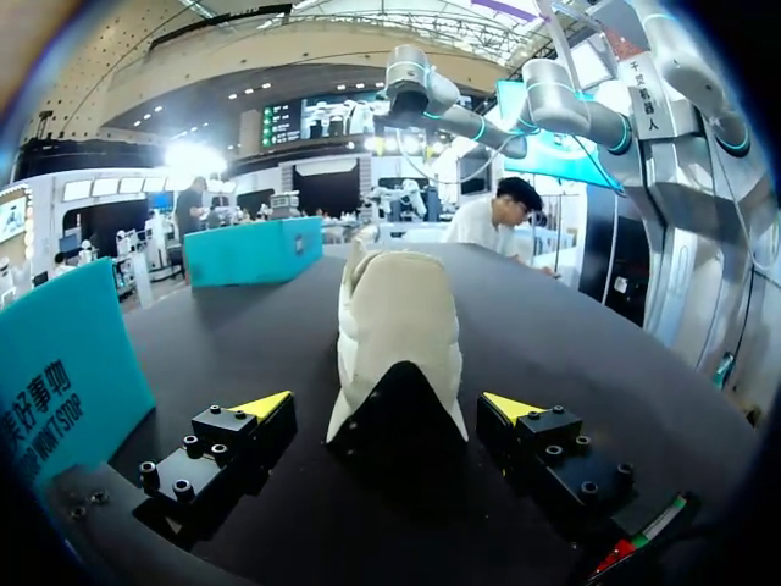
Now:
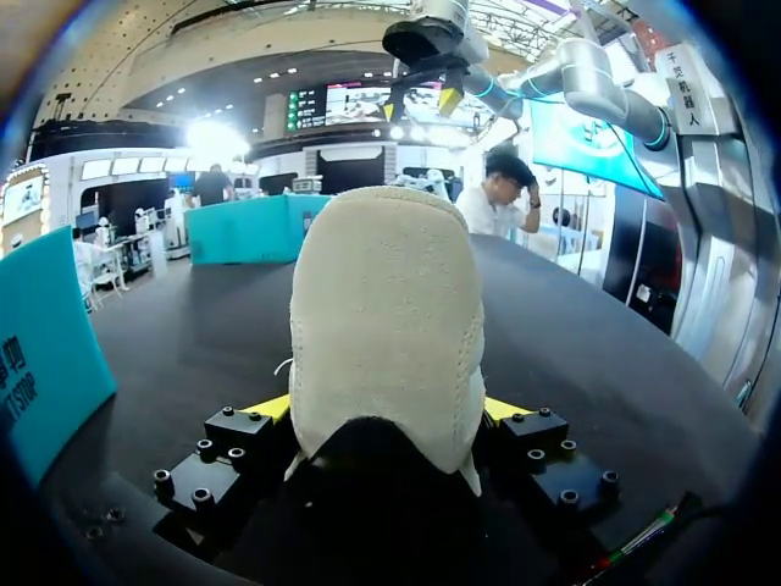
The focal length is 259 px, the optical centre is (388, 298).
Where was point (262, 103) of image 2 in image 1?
[238, 119]
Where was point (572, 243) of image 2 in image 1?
[549, 243]
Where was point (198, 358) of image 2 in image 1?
[227, 370]
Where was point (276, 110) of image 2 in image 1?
[251, 126]
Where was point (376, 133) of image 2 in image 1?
[350, 145]
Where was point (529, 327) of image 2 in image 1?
[500, 325]
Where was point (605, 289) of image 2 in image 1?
[582, 288]
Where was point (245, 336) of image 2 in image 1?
[265, 349]
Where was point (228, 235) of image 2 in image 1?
[225, 258]
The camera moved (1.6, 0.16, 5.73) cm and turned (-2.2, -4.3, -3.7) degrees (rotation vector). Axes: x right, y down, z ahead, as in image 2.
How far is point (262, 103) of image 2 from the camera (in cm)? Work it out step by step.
Same point in image 1: (238, 119)
Lens distortion: too large to triangulate
Depth ≈ 447.8 cm
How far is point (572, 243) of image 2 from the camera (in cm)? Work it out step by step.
Same point in image 1: (549, 243)
Lens distortion: too large to triangulate
Depth ≈ 210.0 cm
